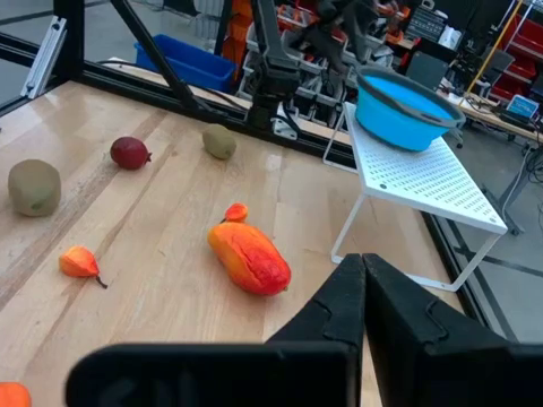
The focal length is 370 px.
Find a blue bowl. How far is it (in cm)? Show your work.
Position in the image: (404, 113)
Endpoints: (359, 90), (444, 133)
Size in pixels = sqrt((444 - 359)**2 + (133 - 90)**2) = 95 px
True size ~ 14.8 cm
Depth = focal length * true size / size in pixels = 370 * 14.8 / 95 = 57.6 cm
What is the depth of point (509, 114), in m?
2.507
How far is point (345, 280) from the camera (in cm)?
8.4
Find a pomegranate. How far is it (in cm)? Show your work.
Position in the image: (130, 153)
Endpoints: (117, 163), (143, 142)
Size in pixels = sqrt((143 - 117)**2 + (163 - 142)**2) = 33 px
True size ~ 4.5 cm
Depth = focal length * true size / size in pixels = 370 * 4.5 / 33 = 50.5 cm
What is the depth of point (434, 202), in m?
0.492
